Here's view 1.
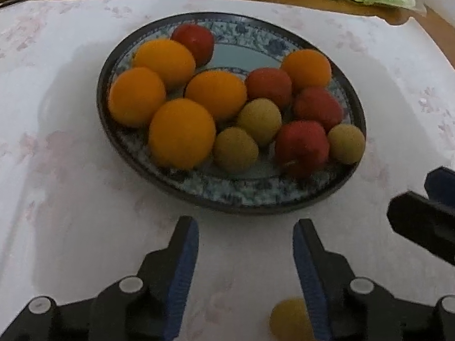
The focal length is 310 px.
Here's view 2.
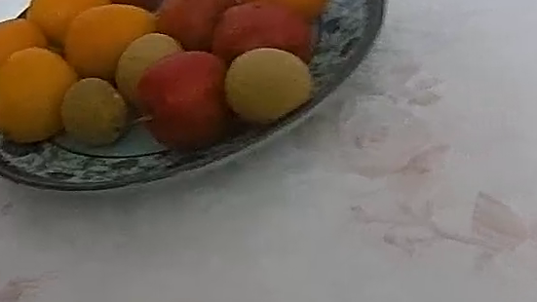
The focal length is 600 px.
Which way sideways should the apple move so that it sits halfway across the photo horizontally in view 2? right
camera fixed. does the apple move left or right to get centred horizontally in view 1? left
